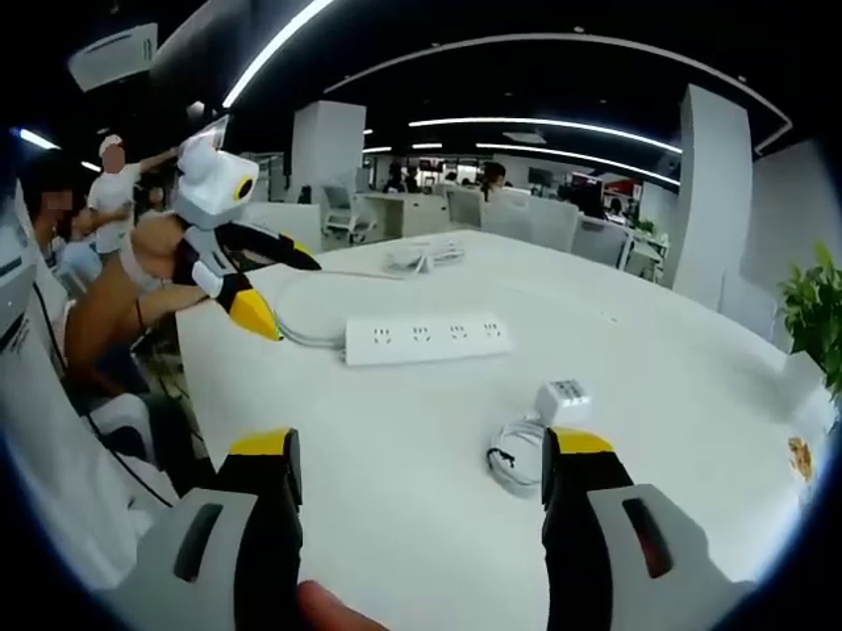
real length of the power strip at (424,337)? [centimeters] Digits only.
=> 19.8
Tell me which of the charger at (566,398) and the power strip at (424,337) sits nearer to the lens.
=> charger
